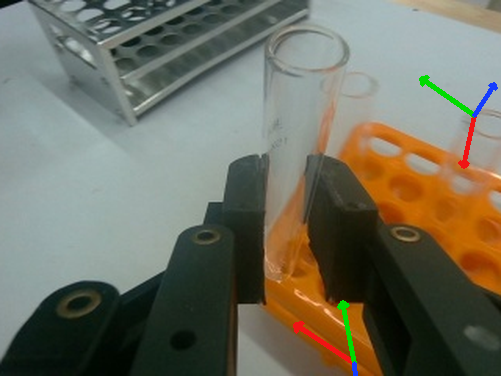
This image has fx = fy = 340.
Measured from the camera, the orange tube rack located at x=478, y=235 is 15.4cm away.
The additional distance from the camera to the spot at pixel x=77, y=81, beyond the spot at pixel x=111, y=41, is 7.7cm.
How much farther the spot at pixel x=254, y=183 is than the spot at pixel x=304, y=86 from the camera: 2.5cm.
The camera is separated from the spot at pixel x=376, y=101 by 29.1cm.
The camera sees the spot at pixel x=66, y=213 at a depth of 23.2cm.
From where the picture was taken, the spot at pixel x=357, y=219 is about 7.6cm away.
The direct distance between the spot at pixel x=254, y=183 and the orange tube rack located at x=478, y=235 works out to 12.7cm.
